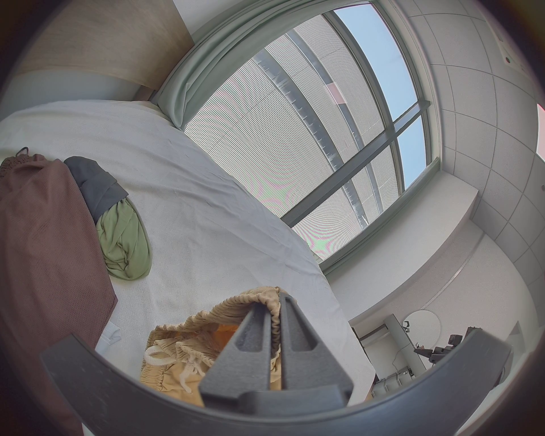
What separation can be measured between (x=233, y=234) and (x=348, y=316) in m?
1.913

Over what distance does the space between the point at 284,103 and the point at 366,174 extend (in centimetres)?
117.3

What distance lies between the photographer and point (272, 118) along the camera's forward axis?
3.352 feet

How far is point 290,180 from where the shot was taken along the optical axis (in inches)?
55.14

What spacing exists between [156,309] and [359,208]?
2.032 metres

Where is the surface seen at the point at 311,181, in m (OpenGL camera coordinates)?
(0.409, 0.383, -1.475)

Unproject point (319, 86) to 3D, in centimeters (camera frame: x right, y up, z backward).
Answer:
(39.7, 109.4, -93.5)

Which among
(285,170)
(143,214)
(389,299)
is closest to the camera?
(143,214)

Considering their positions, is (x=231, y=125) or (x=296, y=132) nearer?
(x=231, y=125)

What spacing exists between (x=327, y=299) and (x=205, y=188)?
1022mm

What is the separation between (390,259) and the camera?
5.154ft

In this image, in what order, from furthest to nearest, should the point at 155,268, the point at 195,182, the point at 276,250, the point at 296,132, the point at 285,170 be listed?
the point at 285,170 > the point at 296,132 > the point at 276,250 > the point at 195,182 > the point at 155,268

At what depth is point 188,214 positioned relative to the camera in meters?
0.402

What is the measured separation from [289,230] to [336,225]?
0.726 meters

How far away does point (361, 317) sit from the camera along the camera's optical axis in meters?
1.600

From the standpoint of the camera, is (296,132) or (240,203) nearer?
(240,203)

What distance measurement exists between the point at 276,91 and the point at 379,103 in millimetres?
1135

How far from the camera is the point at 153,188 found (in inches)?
13.18

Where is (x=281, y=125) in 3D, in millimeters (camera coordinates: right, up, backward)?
(78, 751, -1074)

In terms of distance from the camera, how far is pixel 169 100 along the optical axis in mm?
619

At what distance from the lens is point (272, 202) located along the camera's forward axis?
58.70 inches

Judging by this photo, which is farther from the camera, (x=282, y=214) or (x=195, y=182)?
(x=282, y=214)

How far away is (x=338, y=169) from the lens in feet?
4.814
